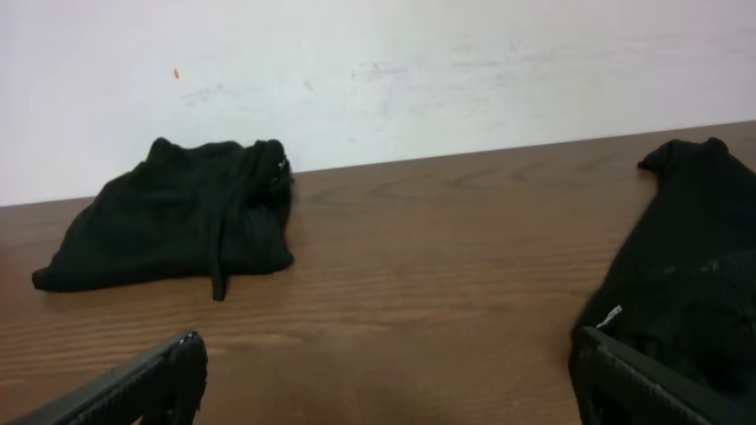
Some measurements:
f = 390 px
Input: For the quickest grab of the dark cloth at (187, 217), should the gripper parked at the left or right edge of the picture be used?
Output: left
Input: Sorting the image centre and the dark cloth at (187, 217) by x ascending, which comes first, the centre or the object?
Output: the object
